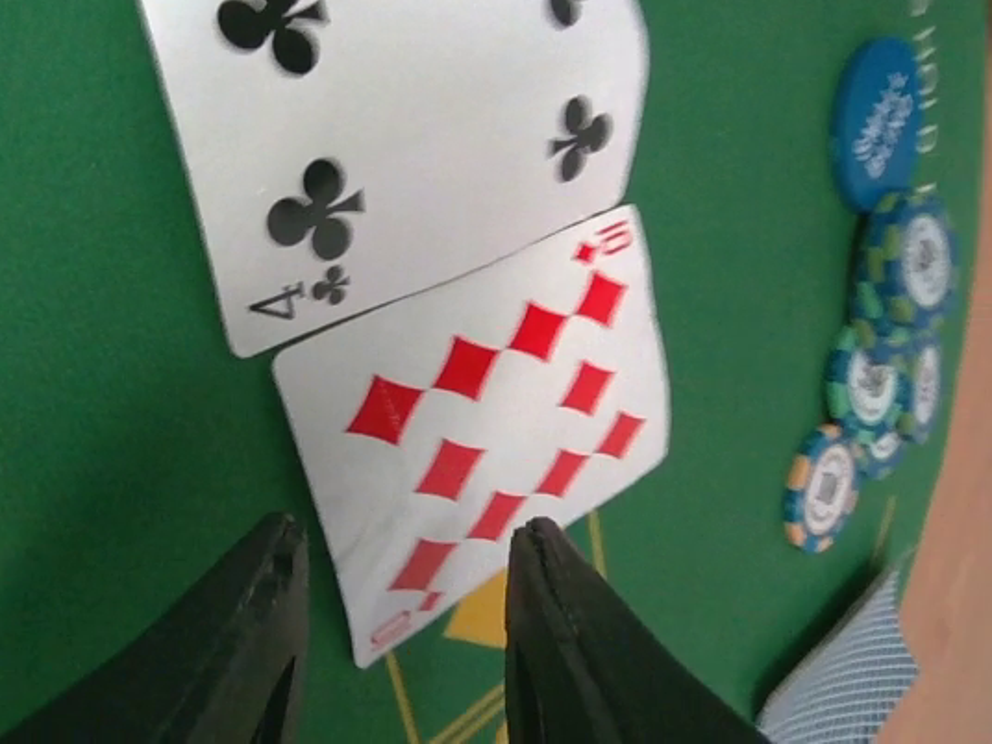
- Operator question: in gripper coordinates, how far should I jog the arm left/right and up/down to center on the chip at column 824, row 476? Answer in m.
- Shift 0.122 m to the right and 0.073 m down.
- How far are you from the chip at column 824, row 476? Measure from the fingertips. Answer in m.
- I'd put it at 0.172 m.
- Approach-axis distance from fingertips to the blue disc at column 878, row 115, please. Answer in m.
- Close to 0.131 m.
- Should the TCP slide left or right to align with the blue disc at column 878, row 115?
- The blue disc at column 878, row 115? right.
